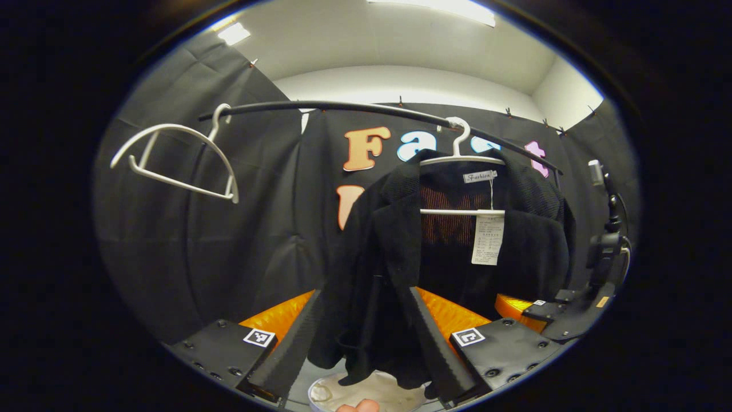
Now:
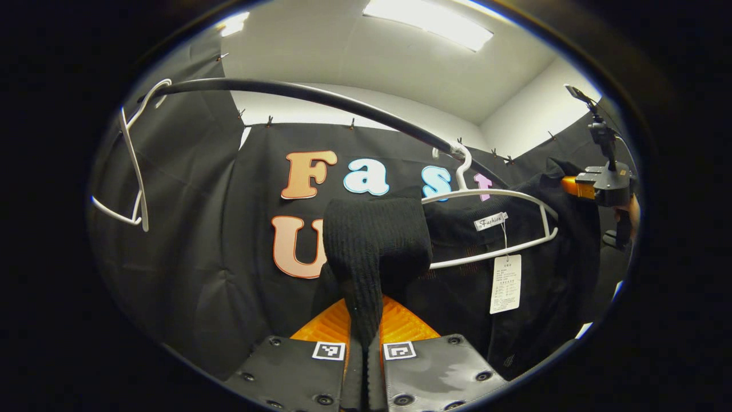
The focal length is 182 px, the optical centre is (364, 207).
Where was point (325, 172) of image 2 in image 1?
[381, 146]
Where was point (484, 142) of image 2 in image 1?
[536, 112]
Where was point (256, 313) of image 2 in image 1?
[319, 271]
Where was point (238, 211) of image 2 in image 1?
[307, 185]
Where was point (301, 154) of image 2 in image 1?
[358, 132]
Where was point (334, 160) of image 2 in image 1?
[387, 135]
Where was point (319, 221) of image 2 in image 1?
hidden
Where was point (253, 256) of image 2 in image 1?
[321, 221]
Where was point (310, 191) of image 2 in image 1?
[368, 163]
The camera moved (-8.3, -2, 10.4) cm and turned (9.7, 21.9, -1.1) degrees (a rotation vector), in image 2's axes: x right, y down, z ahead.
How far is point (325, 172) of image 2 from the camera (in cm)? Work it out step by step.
Match in image 1: (381, 146)
Lens distortion: too large to triangulate
Depth: about 86.7 cm
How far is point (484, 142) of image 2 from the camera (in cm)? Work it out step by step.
Match in image 1: (536, 112)
Lens distortion: too large to triangulate
Depth: about 201.2 cm
